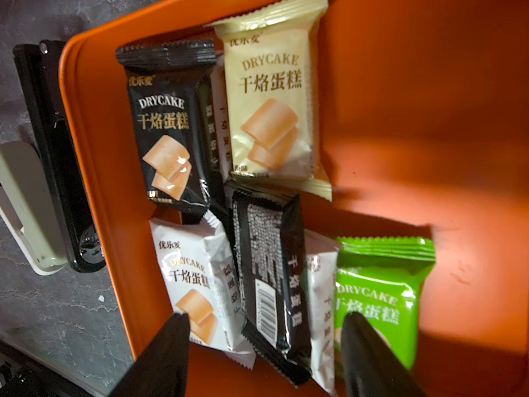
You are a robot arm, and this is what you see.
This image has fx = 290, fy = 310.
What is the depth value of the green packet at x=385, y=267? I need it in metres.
Somewhere near 0.13 metres.
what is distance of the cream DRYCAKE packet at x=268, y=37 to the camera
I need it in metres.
That's 0.13 metres.
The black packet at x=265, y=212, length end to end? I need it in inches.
close to 3 inches
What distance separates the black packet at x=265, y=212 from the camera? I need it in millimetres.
Roughly 131 millimetres from the viewpoint.
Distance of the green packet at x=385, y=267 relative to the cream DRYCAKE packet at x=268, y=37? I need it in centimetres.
That's roughly 11 centimetres.
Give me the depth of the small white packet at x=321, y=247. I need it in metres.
That's 0.13 metres.
